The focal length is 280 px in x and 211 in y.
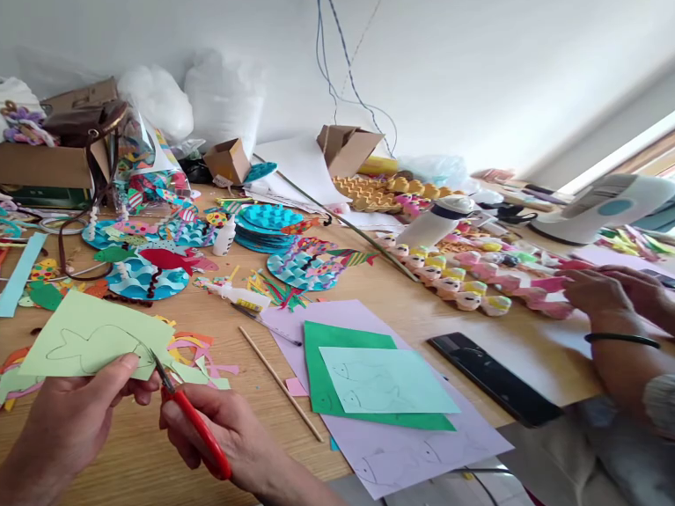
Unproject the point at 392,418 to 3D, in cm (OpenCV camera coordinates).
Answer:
(6.4, 26.4, 36.9)

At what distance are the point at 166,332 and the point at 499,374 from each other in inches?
20.94

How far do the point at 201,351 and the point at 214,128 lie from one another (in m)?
0.919

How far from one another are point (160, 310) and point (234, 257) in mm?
229

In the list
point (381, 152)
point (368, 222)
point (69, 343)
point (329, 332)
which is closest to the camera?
point (69, 343)

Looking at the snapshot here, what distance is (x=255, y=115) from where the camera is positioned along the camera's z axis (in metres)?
0.920

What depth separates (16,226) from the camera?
316 mm

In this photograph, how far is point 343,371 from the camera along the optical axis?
15.78 inches

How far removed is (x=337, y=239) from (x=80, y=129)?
641 mm

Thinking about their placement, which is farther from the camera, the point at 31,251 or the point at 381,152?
the point at 381,152

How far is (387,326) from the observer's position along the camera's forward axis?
1.753 ft

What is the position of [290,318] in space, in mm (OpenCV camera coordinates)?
(-67, 138, 446)

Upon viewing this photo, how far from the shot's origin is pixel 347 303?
1.829 feet

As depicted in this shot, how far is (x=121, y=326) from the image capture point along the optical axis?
0.151 meters

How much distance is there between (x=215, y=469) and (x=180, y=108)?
103.4 centimetres

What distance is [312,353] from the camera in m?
0.405

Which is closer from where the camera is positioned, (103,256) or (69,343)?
(69,343)

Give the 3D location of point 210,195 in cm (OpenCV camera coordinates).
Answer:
(-34.8, -23.1, 77.0)

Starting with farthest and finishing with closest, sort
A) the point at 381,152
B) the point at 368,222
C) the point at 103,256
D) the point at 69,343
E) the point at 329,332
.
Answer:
the point at 381,152
the point at 368,222
the point at 329,332
the point at 103,256
the point at 69,343

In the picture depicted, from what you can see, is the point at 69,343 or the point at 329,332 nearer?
the point at 69,343

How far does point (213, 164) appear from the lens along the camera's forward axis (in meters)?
0.787

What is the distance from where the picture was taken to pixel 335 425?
0.325 metres

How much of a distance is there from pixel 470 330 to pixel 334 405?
0.365 meters
